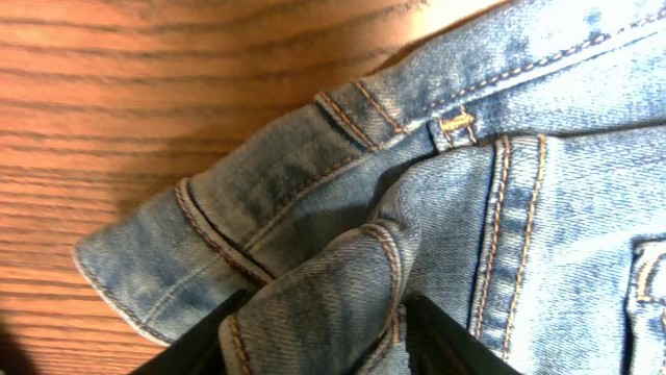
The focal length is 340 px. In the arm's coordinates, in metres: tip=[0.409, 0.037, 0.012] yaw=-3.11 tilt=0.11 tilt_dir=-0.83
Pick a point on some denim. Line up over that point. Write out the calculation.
Denim: pixel (459, 182)
Spot straight below the gripper: (331, 308)
Gap right in the image ≈ 0.033 m
Gap up in the image ≈ 0.035 m
Image right, in the arm's axes = (cos(yaw), sin(yaw)) = (cos(-3.11), sin(-3.11)) = (-1.000, -0.032)
Image up, in the arm's axes = (-sin(yaw), cos(yaw)) = (0.032, -1.000)
Move = gap right · image right + gap up · image up = 0.033 · (-1.000, -0.032) + 0.035 · (0.032, -1.000) = (-0.032, -0.036) m
Target = tip + move = (0.409, 0.037) + (-0.032, -0.036) = (0.377, 0.001) m
Distance to move = √((-0.032)² + (-0.036)²) = 0.048 m
Lined up before the move (within 0.02 m)? 0.048 ≥ 0.02, so no
